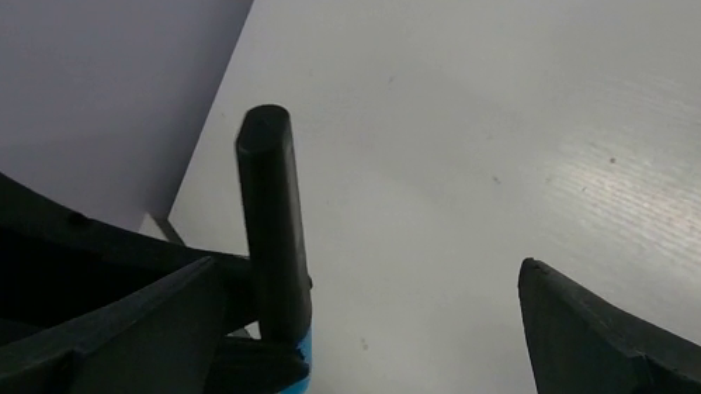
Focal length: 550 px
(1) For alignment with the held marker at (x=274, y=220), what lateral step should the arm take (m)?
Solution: Left by 0.025 metres.
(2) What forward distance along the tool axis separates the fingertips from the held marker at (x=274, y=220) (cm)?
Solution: 0.7 centimetres.
